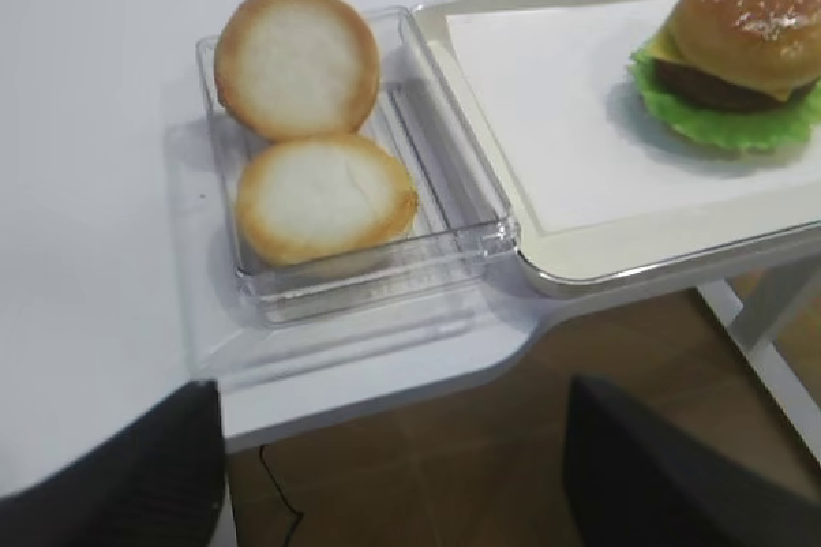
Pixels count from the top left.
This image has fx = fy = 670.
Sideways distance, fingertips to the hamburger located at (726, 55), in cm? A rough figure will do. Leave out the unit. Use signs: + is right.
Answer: 19
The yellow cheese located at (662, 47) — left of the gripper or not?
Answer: No
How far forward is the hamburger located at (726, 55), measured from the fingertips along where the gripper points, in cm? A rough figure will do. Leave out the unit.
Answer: 29
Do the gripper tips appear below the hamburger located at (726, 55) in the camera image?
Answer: Yes
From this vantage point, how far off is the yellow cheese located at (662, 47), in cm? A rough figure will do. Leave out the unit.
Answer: 40
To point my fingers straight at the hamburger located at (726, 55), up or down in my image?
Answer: up
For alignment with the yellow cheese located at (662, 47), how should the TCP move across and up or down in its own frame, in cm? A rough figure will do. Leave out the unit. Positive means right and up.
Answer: [17, 6]
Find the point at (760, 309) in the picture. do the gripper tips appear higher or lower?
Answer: Lower
